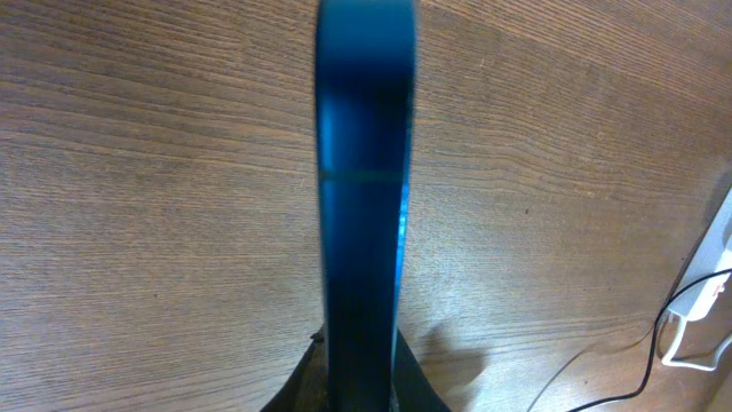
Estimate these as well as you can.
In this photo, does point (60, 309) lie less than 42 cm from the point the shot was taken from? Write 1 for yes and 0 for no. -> 1
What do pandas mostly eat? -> Pandas mostly eat bamboo.
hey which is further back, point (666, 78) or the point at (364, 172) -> Point (666, 78).
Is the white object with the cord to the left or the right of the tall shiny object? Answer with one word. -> Right
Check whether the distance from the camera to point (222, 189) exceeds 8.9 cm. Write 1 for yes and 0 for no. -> 1
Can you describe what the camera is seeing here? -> The view looks down on a brown surface with a clear wood grain. A tall, shiny blue object fills the middle of the view, with black parts showing on both sides of its lower end. At the right edge there is a white object that looks like a power strip, with a white cord and a black cable beside it.
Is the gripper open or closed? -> It's hard to tell, because the object in front blocks the view between the black parts.
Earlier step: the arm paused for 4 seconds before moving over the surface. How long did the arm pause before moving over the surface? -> It paused for 4 seconds.
